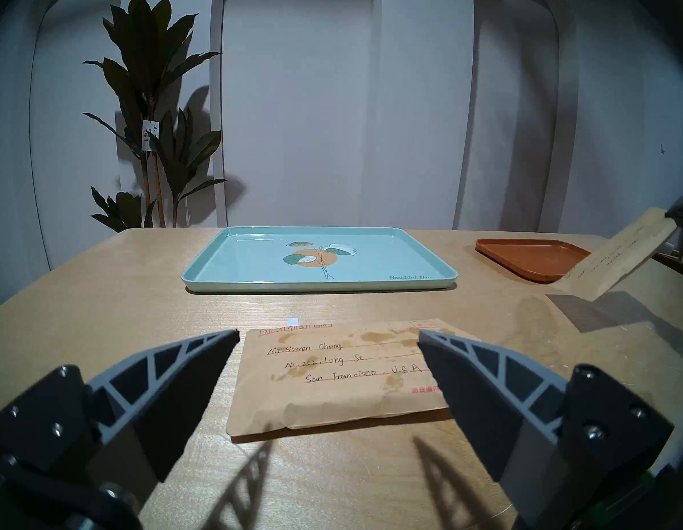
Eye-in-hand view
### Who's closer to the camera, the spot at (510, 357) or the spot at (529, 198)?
The spot at (510, 357)

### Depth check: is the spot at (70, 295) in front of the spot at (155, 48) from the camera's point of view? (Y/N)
Y

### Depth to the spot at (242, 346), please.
Approximately 22.7 centimeters

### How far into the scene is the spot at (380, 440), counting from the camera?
Approximately 15.8 centimeters

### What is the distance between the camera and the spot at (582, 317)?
Approximately 29.1 centimeters

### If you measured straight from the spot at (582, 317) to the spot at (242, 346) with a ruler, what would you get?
Approximately 37.0 centimeters

